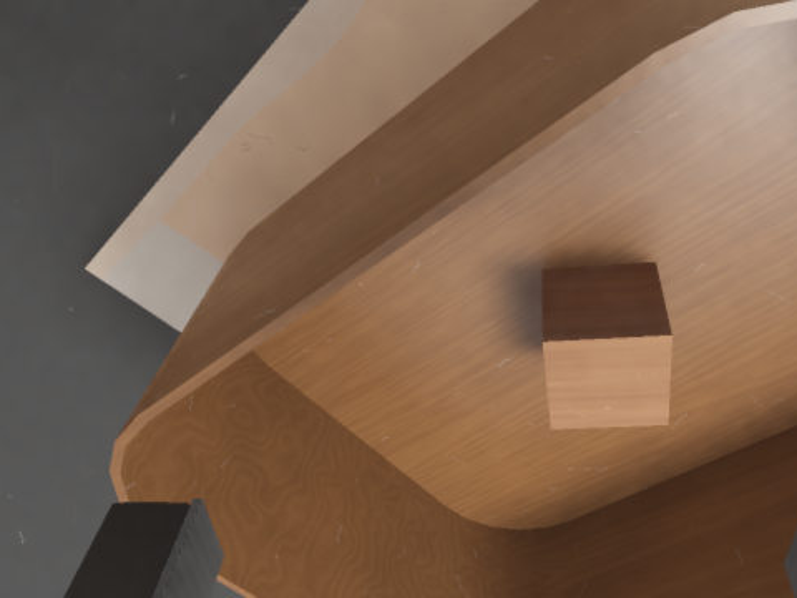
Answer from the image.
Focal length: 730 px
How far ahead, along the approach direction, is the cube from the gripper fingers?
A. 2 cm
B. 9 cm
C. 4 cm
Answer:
B.
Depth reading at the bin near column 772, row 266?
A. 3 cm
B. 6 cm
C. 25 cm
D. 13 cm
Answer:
C.
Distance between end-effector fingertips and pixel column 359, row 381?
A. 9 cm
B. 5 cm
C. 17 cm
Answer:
C.
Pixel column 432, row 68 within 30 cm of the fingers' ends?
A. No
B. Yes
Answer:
B.
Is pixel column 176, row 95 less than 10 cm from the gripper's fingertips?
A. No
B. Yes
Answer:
A.
